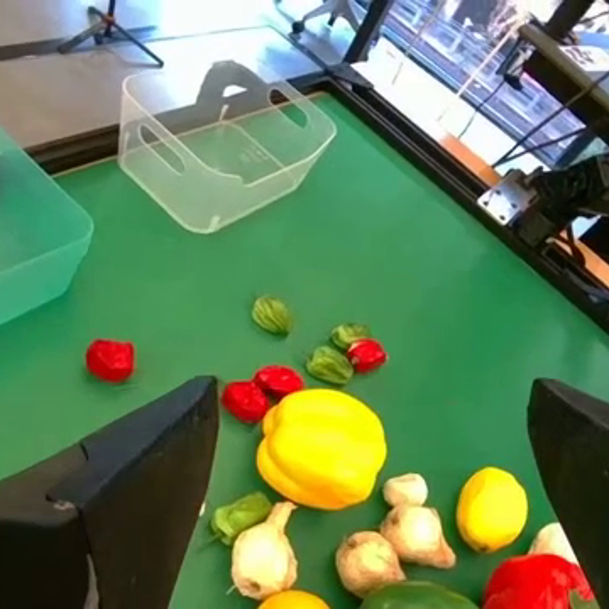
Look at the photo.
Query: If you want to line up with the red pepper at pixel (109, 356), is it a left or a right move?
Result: left
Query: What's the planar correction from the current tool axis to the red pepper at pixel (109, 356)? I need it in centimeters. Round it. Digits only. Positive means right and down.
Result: (-15, 10)
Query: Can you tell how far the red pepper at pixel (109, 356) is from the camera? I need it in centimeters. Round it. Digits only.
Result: 38
